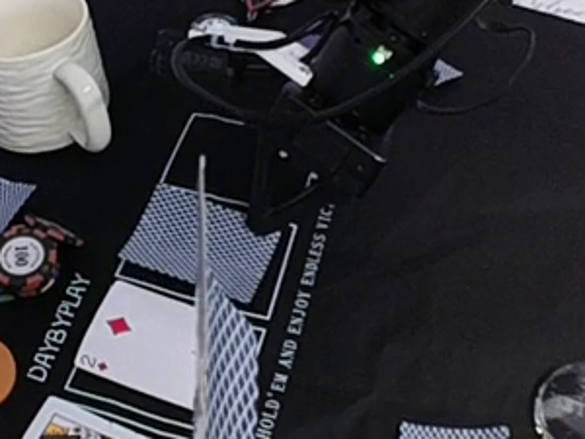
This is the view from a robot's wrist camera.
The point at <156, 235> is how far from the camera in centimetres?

40.8 centimeters

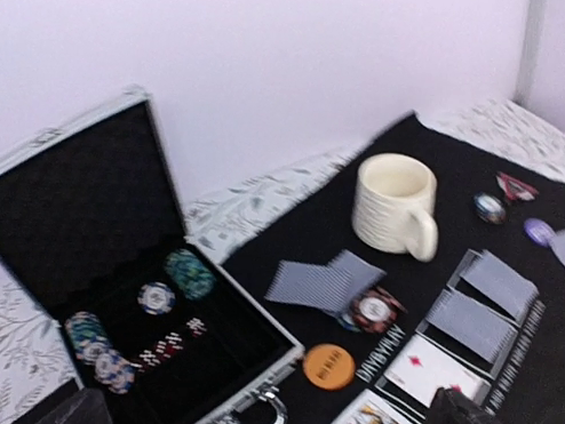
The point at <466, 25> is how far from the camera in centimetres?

62.0 centimeters

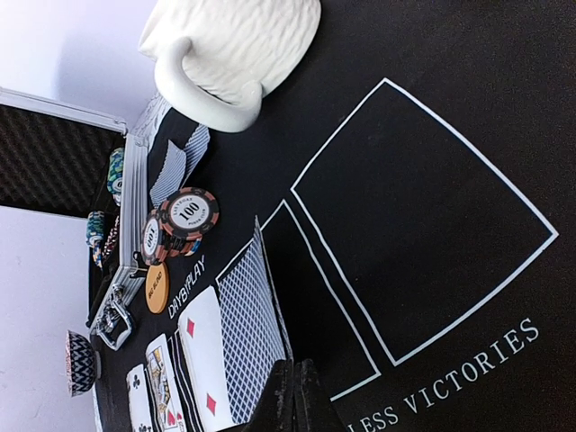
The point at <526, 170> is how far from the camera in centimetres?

7.7 centimeters

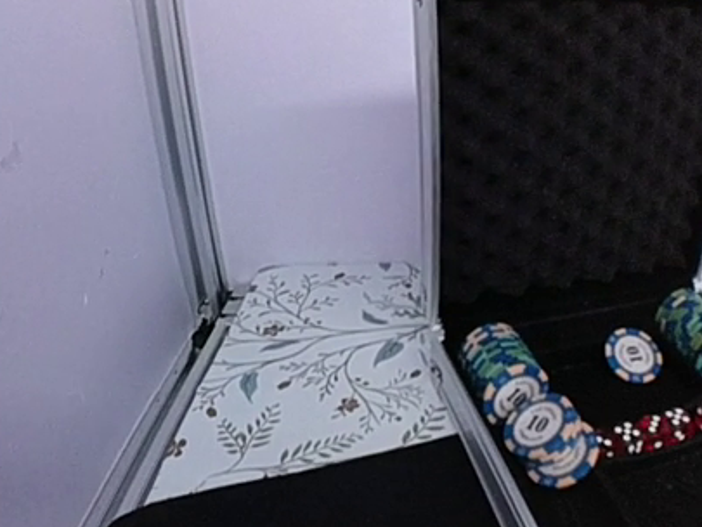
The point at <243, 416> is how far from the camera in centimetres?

34.4 centimeters

